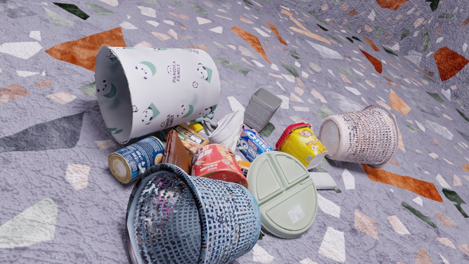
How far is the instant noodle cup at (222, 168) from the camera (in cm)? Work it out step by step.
Opposite edges: (191, 168), (247, 180)
True size ≈ 13.5 cm
Size in the image = √((247 - 191)² + (180 - 168)²) = 57 px
Focal length ≈ 340 px
Depth = focal length · true size / size in the image = 340 · 13.5 / 57 = 80.5 cm
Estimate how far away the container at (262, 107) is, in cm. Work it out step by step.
Opposite edges: (271, 92), (249, 127)
True size ≈ 13.7 cm
Size in the image = √((271 - 249)² + (127 - 92)²) = 41 px
Depth = focal length · true size / size in the image = 340 · 13.7 / 41 = 113.6 cm
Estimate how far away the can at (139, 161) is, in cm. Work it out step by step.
Opposite edges: (110, 170), (165, 145)
True size ≈ 13.9 cm
Size in the image = √((165 - 110)² + (170 - 145)²) = 60 px
Depth = focal length · true size / size in the image = 340 · 13.9 / 60 = 78.8 cm
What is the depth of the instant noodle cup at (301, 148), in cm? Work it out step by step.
Opposite edges: (283, 131), (324, 156)
True size ≈ 15.0 cm
Size in the image = √((324 - 283)² + (156 - 131)²) = 48 px
Depth = focal length · true size / size in the image = 340 · 15.0 / 48 = 106.2 cm
